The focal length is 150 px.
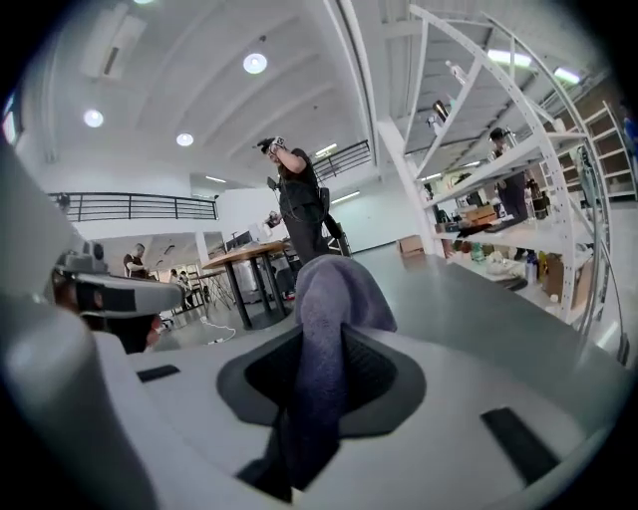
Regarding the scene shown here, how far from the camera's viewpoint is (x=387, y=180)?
501.5 centimetres

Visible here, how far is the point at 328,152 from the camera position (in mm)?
6893

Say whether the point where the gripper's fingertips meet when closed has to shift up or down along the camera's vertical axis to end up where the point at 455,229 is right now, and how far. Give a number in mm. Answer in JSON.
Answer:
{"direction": "up", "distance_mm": 277}

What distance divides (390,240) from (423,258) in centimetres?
348.5

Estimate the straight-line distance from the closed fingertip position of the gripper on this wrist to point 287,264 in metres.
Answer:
2.109

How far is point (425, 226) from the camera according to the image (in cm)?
192.7

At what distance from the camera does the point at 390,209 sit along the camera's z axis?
5.121 m

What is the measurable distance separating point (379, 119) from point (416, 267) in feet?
7.834

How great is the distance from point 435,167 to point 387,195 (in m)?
3.922

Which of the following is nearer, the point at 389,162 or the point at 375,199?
the point at 389,162

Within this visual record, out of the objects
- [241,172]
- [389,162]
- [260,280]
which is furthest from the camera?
[241,172]

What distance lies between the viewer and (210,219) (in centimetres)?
479.9

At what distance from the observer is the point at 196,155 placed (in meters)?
4.249

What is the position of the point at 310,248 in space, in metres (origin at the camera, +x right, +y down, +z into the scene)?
(-0.070, -0.013, 1.117)

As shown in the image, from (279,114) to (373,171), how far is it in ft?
12.529

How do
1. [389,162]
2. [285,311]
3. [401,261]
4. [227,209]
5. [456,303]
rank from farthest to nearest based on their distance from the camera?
1. [227,209]
2. [389,162]
3. [401,261]
4. [285,311]
5. [456,303]

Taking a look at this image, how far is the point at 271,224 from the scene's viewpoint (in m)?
1.534

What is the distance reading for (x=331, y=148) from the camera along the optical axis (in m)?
6.659

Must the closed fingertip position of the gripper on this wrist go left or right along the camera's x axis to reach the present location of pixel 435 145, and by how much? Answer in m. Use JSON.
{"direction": "right", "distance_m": 1.006}

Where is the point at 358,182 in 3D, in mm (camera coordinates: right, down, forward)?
(1268, -2228, 4647)

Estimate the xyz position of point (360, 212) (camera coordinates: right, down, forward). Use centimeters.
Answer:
(154.4, -143.7, 555.7)

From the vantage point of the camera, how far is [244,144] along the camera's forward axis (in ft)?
16.250

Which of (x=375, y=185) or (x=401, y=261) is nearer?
(x=401, y=261)

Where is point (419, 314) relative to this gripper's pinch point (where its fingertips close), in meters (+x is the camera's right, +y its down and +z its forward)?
(0.626, 0.348, 0.693)

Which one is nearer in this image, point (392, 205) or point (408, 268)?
point (408, 268)

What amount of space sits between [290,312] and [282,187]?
4.215ft

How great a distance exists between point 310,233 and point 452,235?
1.447 metres
